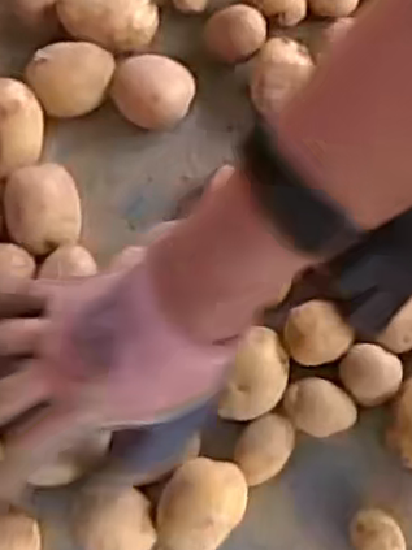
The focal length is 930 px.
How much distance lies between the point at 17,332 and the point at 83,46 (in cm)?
18.1

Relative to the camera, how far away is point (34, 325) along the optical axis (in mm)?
486

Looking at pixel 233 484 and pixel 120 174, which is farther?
pixel 120 174

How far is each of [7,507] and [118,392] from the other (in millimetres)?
109

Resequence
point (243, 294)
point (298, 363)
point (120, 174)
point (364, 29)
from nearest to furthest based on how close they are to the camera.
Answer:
1. point (364, 29)
2. point (243, 294)
3. point (298, 363)
4. point (120, 174)

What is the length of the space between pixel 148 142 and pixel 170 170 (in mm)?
23

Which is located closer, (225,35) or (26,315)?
(26,315)

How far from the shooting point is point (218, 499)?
490mm

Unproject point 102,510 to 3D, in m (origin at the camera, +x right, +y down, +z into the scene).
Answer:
(-0.054, 0.123, 0.508)

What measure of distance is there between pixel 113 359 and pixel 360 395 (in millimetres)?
149

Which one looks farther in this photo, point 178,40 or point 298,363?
point 178,40

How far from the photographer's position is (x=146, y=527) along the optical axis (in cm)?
50.1

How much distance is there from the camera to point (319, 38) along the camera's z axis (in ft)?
1.878

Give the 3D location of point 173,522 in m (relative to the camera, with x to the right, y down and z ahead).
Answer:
(-0.016, 0.126, 0.492)

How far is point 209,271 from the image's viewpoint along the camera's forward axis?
1.340 feet

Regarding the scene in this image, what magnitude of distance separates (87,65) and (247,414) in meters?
0.224

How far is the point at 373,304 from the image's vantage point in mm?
415

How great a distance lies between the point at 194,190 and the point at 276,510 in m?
0.194

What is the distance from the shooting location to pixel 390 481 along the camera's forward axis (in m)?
0.524

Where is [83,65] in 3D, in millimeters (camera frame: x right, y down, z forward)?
(-73, -125, 551)

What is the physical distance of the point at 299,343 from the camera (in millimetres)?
516

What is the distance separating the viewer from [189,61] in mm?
581

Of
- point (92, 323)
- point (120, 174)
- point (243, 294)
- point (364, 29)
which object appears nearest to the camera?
point (364, 29)
